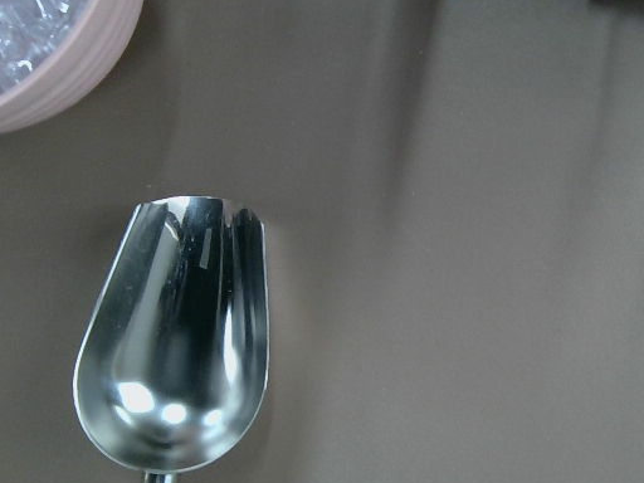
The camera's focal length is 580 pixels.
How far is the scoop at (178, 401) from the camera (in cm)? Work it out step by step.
Actual span ≈ 9.4 cm
Endpoints: (75, 364), (248, 427)
Span in pixels = √((248 − 75)² + (427 − 364)²) = 184 px
Depth = focal length × actual span / span in pixels = 580 × 9.4 / 184 = 29.6 cm
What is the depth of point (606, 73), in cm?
32.8
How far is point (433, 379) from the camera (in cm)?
33.4
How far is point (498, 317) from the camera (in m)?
0.333
